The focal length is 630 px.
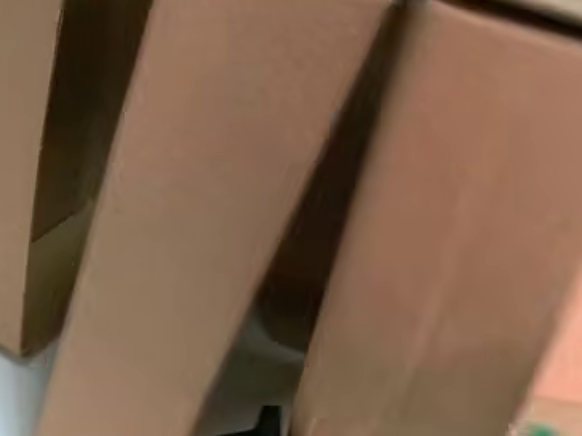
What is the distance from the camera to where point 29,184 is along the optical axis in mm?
243

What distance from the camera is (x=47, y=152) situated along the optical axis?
242 mm

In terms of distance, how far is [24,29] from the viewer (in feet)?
0.693

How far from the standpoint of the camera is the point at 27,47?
0.215 metres

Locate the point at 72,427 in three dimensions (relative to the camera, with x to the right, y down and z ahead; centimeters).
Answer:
(-7.7, 7.4, 23.0)

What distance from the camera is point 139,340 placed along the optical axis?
19.8cm

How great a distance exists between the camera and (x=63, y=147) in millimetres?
260

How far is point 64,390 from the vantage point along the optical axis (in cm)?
22.0

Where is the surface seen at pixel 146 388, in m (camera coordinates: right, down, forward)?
(-0.047, 0.055, 0.209)

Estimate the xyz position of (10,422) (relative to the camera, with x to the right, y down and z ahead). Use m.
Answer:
(-0.120, 0.088, 0.279)

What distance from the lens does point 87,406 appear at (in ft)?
0.725

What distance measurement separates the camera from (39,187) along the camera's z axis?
248 millimetres
